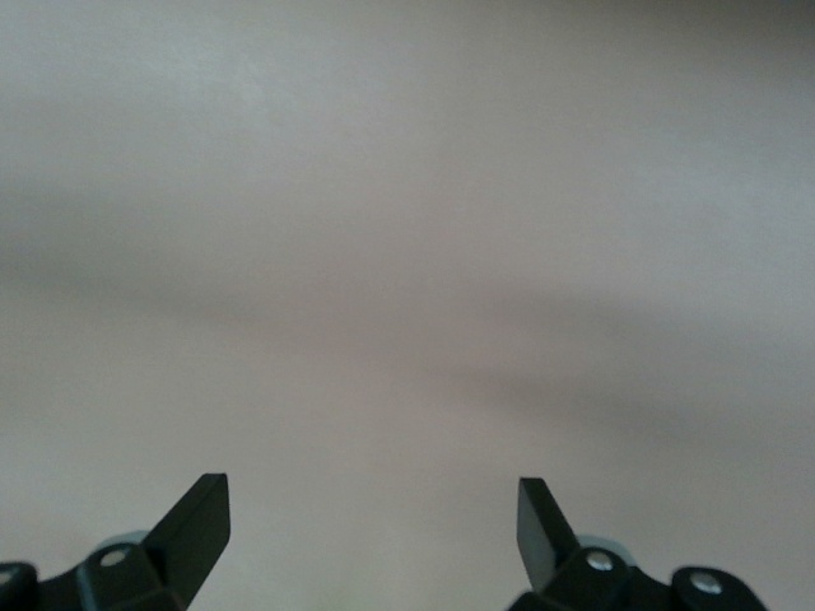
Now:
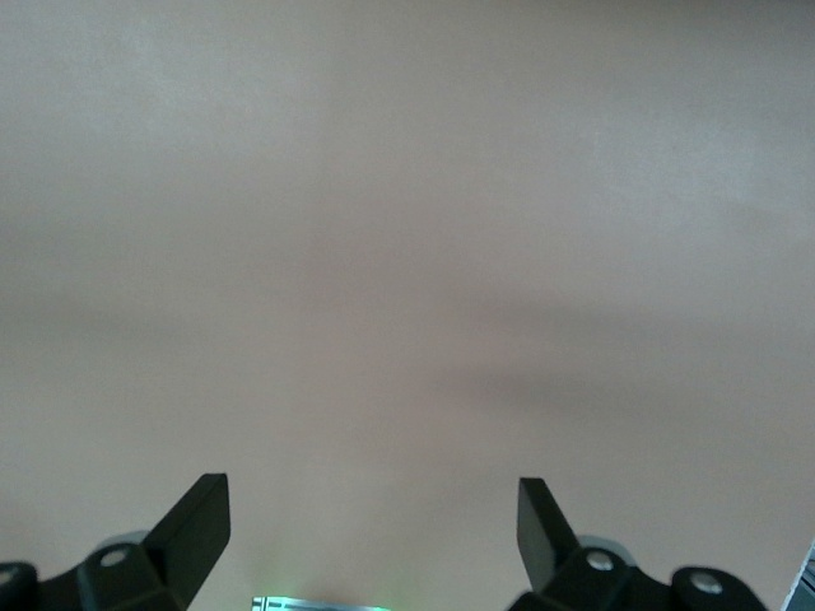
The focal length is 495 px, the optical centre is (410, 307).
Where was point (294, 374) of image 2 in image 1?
[373, 435]
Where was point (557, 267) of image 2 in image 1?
[671, 343]
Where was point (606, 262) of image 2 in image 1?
[729, 341]
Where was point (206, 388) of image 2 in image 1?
[281, 441]
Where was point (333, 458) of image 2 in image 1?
[405, 524]
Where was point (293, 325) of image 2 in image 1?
[376, 384]
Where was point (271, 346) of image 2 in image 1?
[352, 404]
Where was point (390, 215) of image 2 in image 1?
[491, 277]
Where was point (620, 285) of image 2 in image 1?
[743, 367]
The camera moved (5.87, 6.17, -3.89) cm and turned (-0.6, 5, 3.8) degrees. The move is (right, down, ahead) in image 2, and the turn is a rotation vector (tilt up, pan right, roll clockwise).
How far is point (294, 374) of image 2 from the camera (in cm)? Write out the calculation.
Same point in image 1: (373, 435)
Lens distortion: small
Corrected for the turn = (373, 435) rotated by (0.6, -5, -3.8) degrees = (338, 434)
Parallax in y = 434 - 374 = 60 px
Pixels from centre = 434 - 307 = 127 px
Depth = (focal length * move down - pixels from centre * move ahead) / parallax = (495 * 6.17 - 127 * (-3.89)) / 60 = (3054.15 - (-494.03)) / 60 = 3548.18 / 60 = 59.1 cm
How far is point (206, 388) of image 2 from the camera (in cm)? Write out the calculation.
Same point in image 1: (281, 441)
Lens distortion: small
Corrected for the turn = (281, 441) rotated by (0.6, -5, -3.8) degrees = (243, 449)
Parallax in y = 449 - 388 = 61 px
Pixels from centre = 449 - 307 = 142 px
Depth = (focal length * move down - pixels from centre * move ahead) / parallax = (495 * 6.17 - 142 * (-3.89)) / 61 = (3054.15 - (-552.38)) / 61 = 3606.53 / 61 = 59.1 cm
